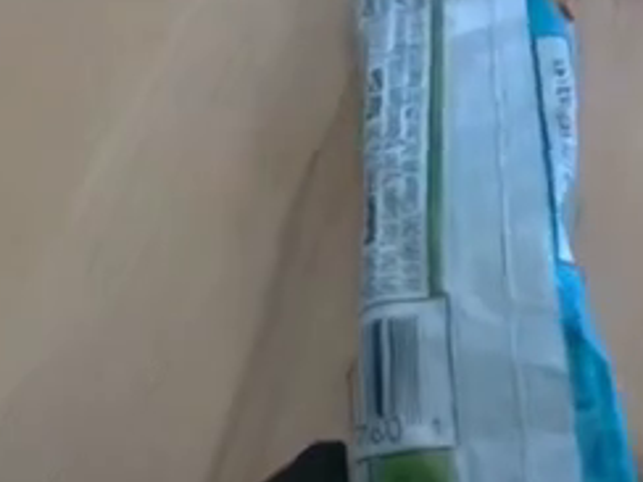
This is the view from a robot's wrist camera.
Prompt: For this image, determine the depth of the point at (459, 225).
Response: 10 cm.

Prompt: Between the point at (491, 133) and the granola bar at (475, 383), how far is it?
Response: 3 cm.

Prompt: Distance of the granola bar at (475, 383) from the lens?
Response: 9 cm.

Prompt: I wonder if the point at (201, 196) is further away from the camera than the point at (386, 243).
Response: Yes.

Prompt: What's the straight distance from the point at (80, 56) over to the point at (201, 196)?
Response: 3 cm.

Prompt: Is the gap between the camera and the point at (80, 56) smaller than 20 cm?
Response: Yes.

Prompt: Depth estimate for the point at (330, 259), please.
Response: 12 cm.

